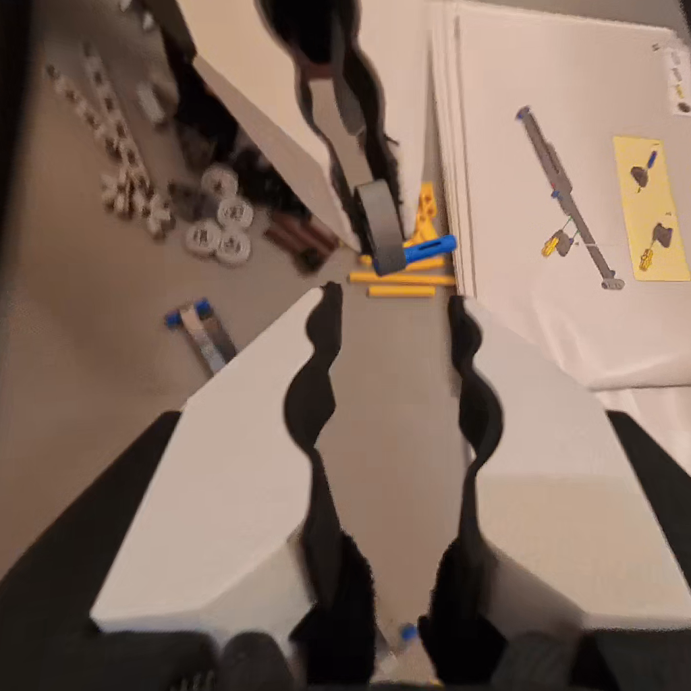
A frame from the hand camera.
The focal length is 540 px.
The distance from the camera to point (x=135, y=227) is 0.305 m.
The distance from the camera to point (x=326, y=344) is 0.121 m.
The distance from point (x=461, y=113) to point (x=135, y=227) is 0.207 m.
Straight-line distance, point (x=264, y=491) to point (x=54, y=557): 0.027 m.
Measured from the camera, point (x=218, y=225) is 0.309 m away.
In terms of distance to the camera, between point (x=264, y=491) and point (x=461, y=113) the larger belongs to point (x=461, y=113).
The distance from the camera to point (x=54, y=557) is 0.074 m.
